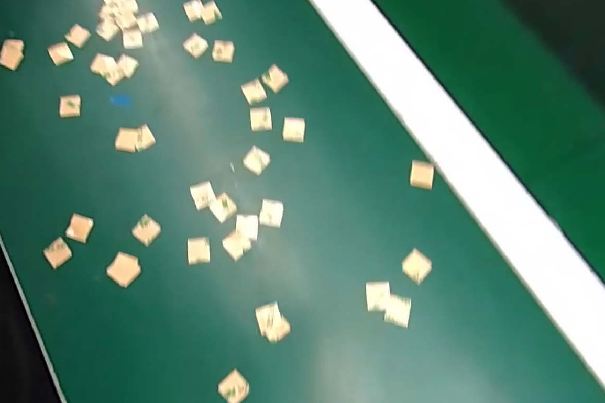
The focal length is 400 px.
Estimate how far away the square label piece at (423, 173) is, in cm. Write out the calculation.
Edges: (421, 160), (421, 188)
Real span: about 2.0 cm
Span in the image = 188 - 160 = 28 px
Depth = focal length * real span / span in the image = 400 * 2.0 / 28 = 28.6 cm
